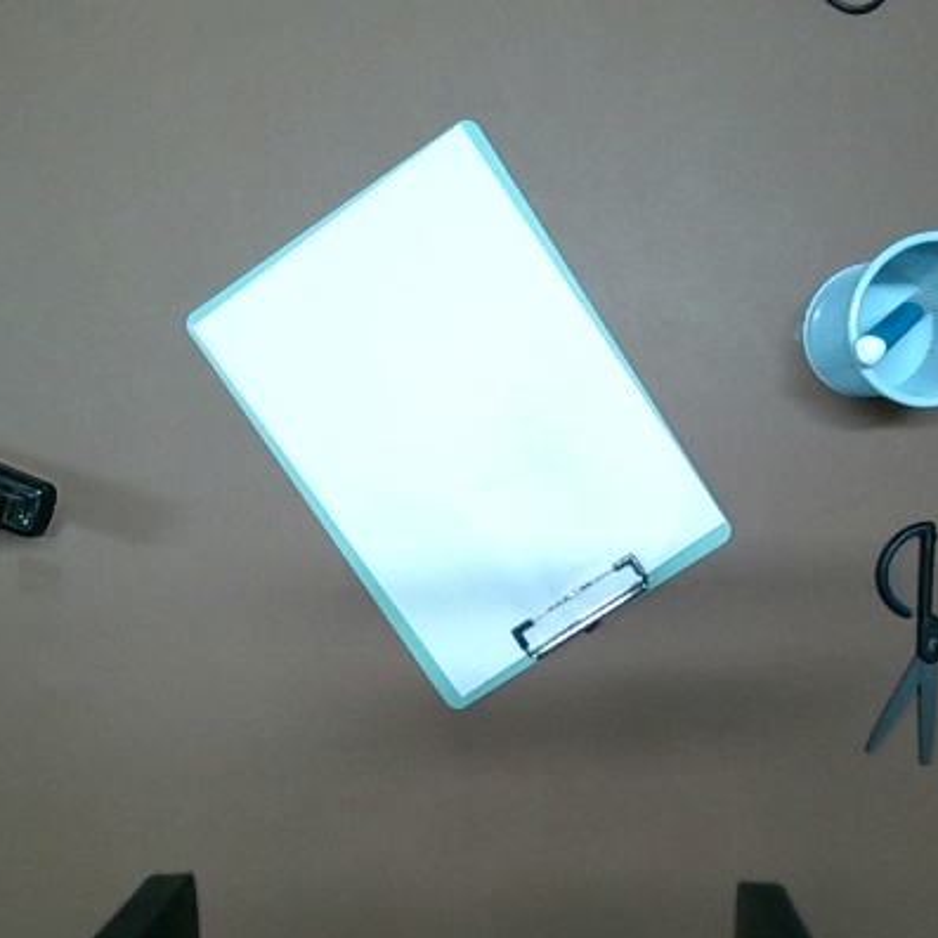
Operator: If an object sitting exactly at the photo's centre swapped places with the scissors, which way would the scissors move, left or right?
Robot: left
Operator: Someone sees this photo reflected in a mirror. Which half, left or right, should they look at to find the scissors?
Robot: left
